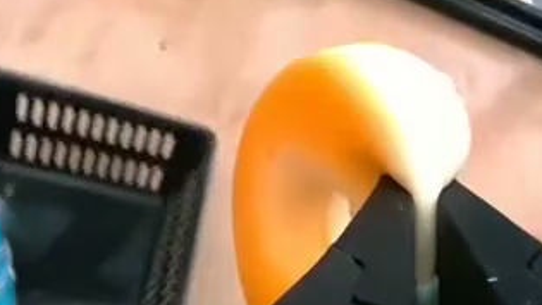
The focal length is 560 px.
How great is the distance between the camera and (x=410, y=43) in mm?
498

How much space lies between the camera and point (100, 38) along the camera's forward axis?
38.1cm

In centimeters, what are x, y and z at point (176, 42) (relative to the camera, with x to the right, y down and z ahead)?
(-6.5, -7.8, 40.1)

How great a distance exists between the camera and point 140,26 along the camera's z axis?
1.309ft

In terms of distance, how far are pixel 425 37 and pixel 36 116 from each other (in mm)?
356

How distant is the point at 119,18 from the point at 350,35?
0.616ft

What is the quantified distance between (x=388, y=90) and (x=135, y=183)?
234 millimetres

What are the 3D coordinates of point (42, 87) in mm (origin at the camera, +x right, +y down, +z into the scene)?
(-104, -31, 275)

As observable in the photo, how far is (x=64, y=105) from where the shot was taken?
11.09 inches

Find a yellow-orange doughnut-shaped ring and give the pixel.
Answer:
(332, 171)

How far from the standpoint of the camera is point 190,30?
41.3 cm

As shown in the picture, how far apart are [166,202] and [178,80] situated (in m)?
0.099

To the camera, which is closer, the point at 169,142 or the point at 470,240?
the point at 470,240

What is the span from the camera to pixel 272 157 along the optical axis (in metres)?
0.140

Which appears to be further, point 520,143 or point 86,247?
point 520,143

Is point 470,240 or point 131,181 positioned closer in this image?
point 470,240

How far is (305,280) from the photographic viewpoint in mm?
68

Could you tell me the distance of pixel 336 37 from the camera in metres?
0.467
